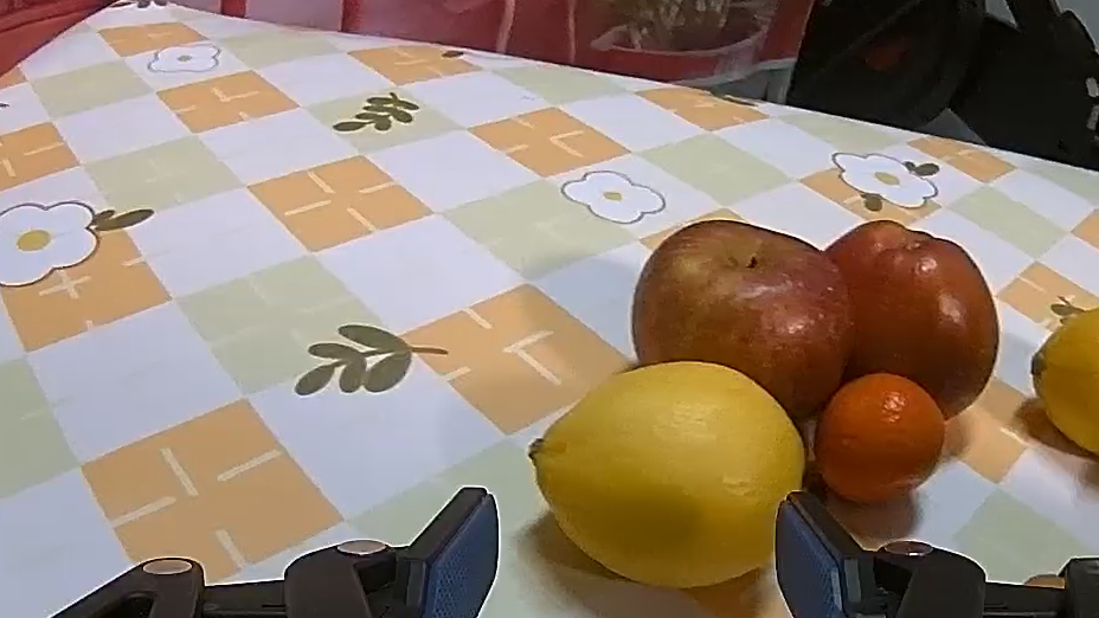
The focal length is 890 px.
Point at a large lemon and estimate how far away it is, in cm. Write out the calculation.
Position in the image: (666, 470)
Endpoints: (598, 386), (758, 566)
Size in the image = √((758 - 598)² + (566 - 386)²) = 241 px
Physical size ≈ 5.7 cm
Distance from the camera = focal length · physical size / size in the image = 890 · 5.7 / 241 = 21.0 cm
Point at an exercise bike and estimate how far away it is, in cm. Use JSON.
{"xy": [903, 43], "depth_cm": 136.5}
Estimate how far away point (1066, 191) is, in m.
0.49
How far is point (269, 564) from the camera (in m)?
0.20
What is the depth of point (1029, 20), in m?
1.20
